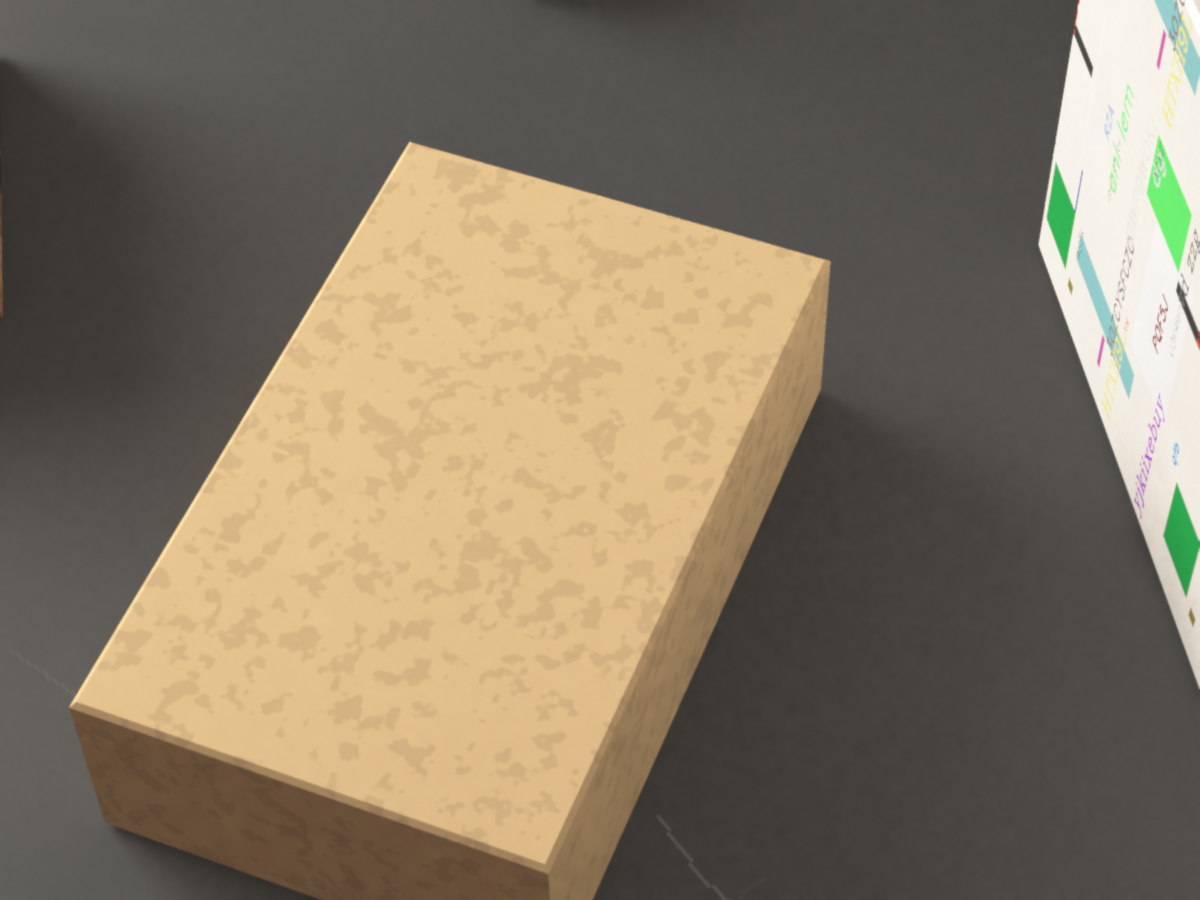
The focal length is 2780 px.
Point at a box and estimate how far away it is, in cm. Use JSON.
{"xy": [461, 546], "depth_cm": 39.6}
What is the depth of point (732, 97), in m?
0.50
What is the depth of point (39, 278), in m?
0.47
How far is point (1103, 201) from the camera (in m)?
0.43
